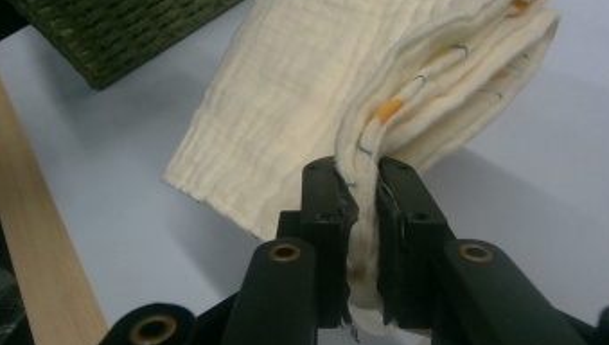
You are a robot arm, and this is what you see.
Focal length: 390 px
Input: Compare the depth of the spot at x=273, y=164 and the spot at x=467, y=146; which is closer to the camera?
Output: the spot at x=273, y=164
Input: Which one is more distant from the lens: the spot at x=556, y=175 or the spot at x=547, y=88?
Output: the spot at x=547, y=88
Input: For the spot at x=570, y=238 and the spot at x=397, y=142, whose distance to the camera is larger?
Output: the spot at x=570, y=238
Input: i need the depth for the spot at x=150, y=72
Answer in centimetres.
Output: 34.9 cm
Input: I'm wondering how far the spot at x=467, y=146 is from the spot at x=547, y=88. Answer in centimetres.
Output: 6.6 cm
